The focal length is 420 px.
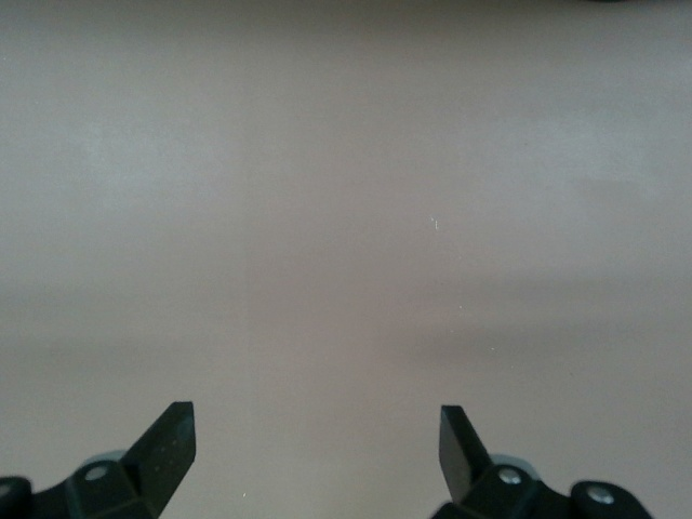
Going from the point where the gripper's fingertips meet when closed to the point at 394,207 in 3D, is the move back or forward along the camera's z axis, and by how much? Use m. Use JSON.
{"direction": "forward", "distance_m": 0.404}

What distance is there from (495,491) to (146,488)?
0.09m

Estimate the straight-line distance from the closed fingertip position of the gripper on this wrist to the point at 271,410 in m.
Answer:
0.48

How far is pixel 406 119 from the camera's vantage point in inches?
21.75

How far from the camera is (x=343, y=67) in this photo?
0.54m

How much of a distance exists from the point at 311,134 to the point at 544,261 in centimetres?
36.5

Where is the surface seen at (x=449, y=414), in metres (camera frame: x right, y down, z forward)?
(0.034, 0.052, 0.142)

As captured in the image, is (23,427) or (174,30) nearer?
(174,30)

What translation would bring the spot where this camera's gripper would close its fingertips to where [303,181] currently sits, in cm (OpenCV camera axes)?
(-5.0, -16.7, 39.6)

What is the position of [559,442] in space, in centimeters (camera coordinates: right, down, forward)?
(31.7, 27.3, 62.4)

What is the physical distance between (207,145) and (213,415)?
0.38m

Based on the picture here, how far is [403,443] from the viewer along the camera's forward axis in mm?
617

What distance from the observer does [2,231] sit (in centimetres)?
55.6

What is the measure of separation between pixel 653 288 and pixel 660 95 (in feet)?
0.87

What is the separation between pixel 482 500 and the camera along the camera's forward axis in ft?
0.31

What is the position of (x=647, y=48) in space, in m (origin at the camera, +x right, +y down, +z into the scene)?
(0.395, -0.282, 0.549)

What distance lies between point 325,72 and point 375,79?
0.07 metres

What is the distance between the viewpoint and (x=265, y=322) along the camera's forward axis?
585 mm

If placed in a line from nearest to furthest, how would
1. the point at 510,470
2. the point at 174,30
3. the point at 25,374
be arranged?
the point at 510,470 → the point at 174,30 → the point at 25,374

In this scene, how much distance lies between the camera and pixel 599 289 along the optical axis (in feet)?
1.95

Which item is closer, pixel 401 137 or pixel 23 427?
pixel 401 137

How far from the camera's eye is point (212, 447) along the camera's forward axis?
60.8 cm

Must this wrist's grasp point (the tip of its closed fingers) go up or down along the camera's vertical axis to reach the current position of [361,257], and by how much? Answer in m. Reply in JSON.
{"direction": "up", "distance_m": 0.064}

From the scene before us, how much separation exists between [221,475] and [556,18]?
0.79m

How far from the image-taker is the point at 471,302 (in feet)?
1.94

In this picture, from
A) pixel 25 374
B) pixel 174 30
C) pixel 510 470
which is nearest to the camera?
pixel 510 470
